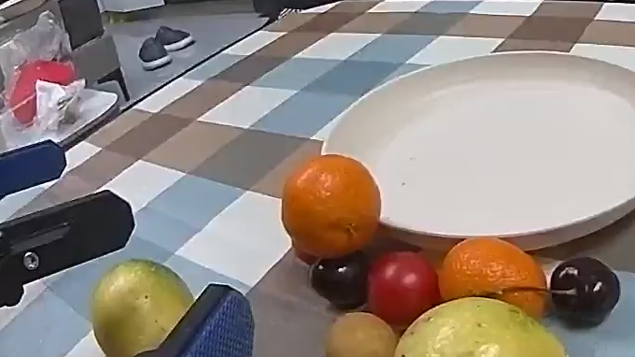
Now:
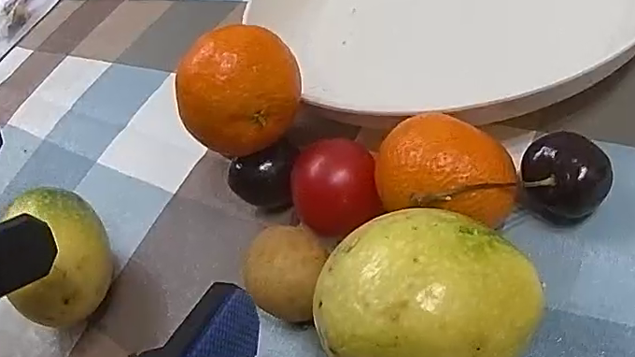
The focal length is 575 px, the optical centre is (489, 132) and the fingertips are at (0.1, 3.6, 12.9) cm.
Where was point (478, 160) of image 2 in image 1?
[521, 269]
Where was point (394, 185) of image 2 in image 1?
[455, 285]
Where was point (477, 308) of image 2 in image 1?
out of view
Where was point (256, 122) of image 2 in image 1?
[347, 232]
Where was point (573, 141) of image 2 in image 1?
[591, 264]
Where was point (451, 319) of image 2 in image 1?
out of view
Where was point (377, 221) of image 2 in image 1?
[447, 304]
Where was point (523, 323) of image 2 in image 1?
out of view
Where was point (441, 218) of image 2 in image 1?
[496, 302]
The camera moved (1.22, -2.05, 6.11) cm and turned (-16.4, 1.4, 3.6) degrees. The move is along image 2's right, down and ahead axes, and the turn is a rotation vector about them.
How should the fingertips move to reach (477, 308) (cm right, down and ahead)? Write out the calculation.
Match in image 1: out of view, so can't triangulate
Depth ≈ 13.3 cm
Right of the camera = (x - centre x) * depth / focal length = (477 - 489) * 13.3 / 575 = -0.3 cm
Down from the camera = (y - centre y) * depth / focal length = (308 - 132) * 13.3 / 575 = 4.1 cm
Offset = (right, down, depth) - fingertips = (-0.3, 4.1, 13.3) - (0.1, 3.6, 12.9) = (-0.4, 0.5, 0.4) cm
Between the fingers? yes
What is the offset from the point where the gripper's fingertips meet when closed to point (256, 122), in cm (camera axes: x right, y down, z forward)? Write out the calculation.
Match in image 1: (347, 232)
Lens distortion: too large to triangulate
Depth ≈ 19.1 cm
Right of the camera ≈ -8.2 cm
Down from the camera ≈ -0.4 cm
Offset = (right, down, depth) - fingertips = (-8.2, -0.4, 19.1) - (0.1, 3.6, 12.9) = (-8.3, -4.0, 6.2) cm
Between the fingers? no
